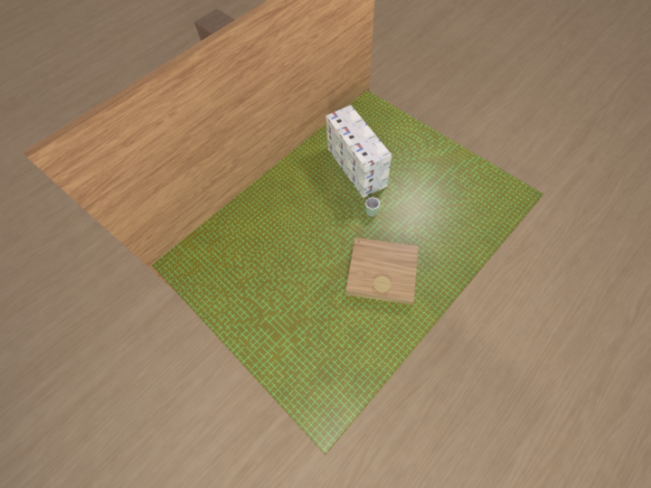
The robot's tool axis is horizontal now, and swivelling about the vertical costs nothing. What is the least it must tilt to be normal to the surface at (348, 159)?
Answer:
0 deg.
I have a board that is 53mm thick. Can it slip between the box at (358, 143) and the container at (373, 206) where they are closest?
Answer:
No.
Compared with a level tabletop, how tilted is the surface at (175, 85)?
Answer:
90 deg.
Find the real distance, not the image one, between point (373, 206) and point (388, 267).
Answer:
220mm.
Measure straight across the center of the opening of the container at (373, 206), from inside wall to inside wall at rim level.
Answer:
38mm.
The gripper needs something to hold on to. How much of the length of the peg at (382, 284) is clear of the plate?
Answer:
10mm.
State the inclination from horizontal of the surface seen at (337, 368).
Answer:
0 deg.
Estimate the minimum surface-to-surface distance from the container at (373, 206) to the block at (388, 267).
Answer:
94mm.
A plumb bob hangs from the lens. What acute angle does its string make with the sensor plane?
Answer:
62 deg.
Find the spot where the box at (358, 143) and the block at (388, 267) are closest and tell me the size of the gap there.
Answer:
160mm.
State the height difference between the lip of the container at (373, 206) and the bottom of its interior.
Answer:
39mm.
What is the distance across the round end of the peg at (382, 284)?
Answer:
46mm.
